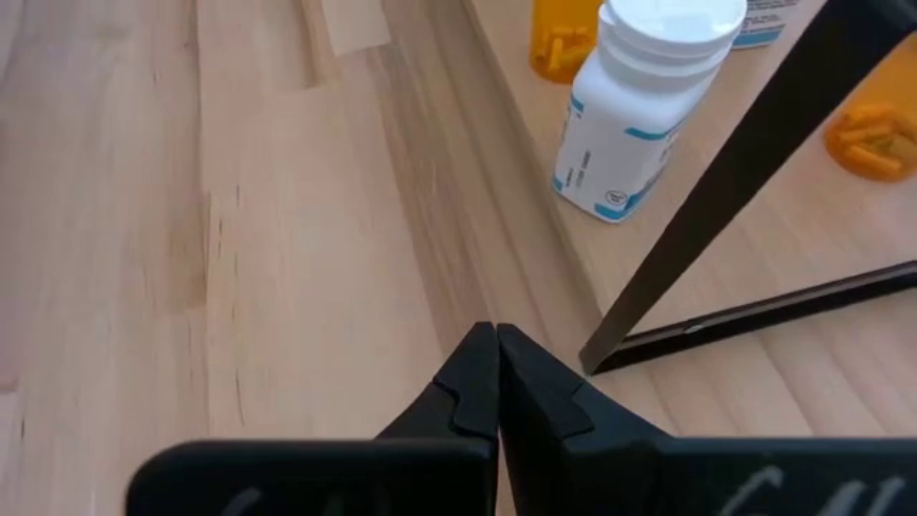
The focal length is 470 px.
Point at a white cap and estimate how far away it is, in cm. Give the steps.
Pixel: (674, 27)
Endpoints: (615, 28), (740, 28)
Span in the image = 740 - 615 = 125 px
True span: about 3.4 cm
Distance from the camera = focal length * true span / span in the image = 470 * 3.4 / 125 = 12.8 cm
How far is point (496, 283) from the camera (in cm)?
23.7
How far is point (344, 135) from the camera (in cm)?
28.8
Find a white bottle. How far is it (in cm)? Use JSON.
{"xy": [651, 66], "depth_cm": 13.5}
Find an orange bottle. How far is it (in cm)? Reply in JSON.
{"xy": [565, 43], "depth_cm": 22.5}
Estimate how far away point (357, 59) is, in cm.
31.9
